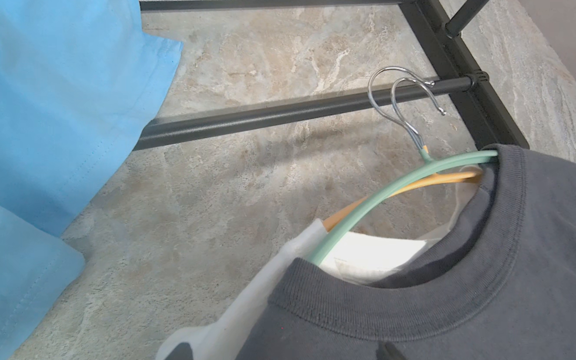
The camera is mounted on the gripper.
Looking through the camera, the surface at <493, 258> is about eighteen centimetres away.
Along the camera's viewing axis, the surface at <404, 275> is seventeen centimetres out.
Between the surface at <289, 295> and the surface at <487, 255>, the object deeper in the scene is the surface at <487, 255>.
